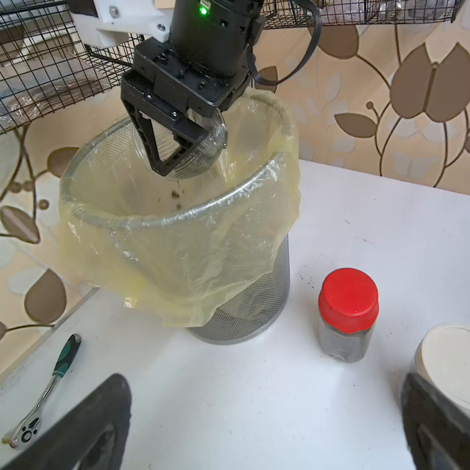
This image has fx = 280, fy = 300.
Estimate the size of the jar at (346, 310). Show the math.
Actual span ≈ 12.2 cm
Edges: (332, 356), (359, 270)
Apparent span = √((359 − 332)² + (356 − 270)²) = 90 px
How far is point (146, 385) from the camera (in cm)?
41.7
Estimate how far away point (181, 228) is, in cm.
23.2
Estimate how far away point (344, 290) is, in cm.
32.4
